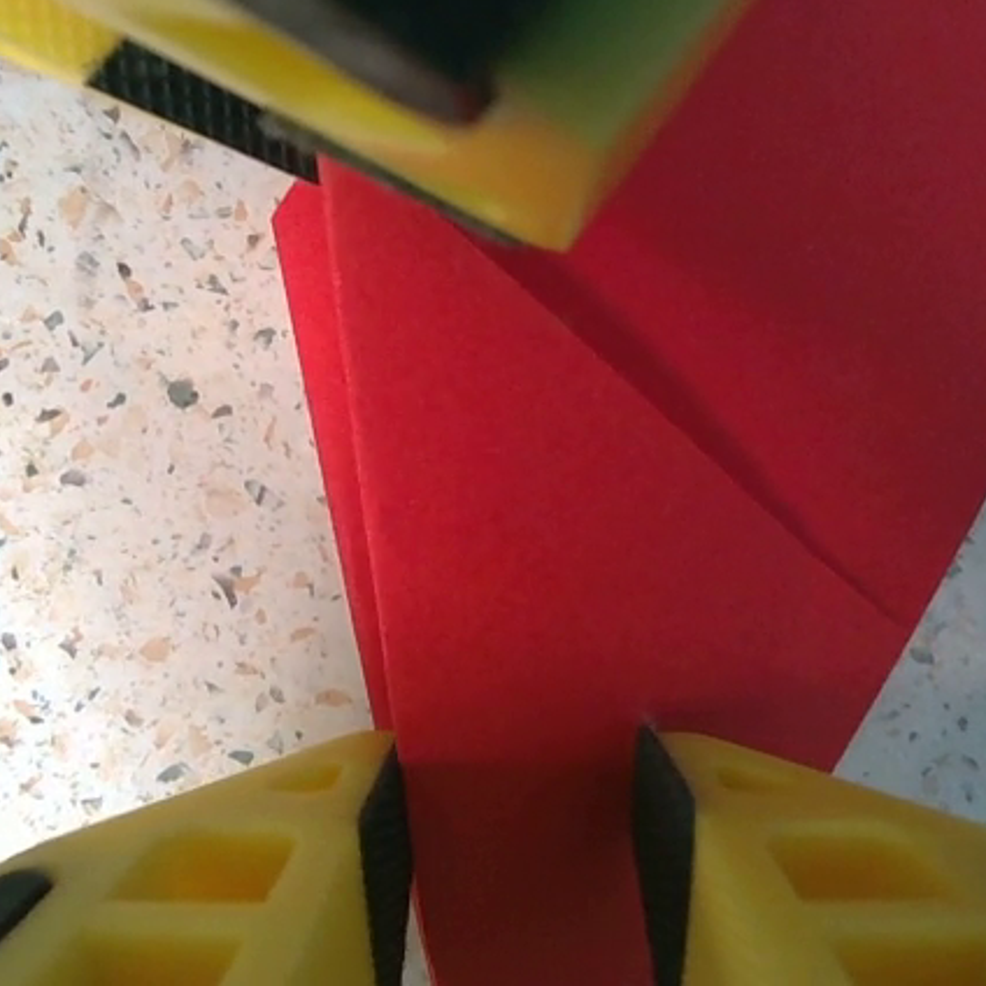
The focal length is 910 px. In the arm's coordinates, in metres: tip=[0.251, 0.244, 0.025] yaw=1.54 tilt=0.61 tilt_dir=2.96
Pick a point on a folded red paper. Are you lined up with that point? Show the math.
Folded red paper: at (696, 336)
Going straight down, the gripper lands at: (521, 766)
Offset right in the picture: about 0.022 m
Offset up in the picture: about 0.048 m
Picture right, in the arm's axes = (cos(yaw), sin(yaw)) = (cos(1.54), sin(1.54)) = (0.031, 1.000)
Picture up, in the arm's axes = (-sin(yaw), cos(yaw)) = (-1.000, 0.031)
Move = offset right * picture right + offset up * picture up = 0.022 * (0.031, 1.000) + 0.048 * (-1.000, 0.031) = (-0.047, 0.023) m
New position = tip + move = (0.251, 0.244) + (-0.047, 0.023) = (0.204, 0.267) m
Length of the move = sqrt((-0.047)^2 + 0.023^2) = 0.052 m
Lined up (within 0.02 m)? 0.052 >= 0.02, so no
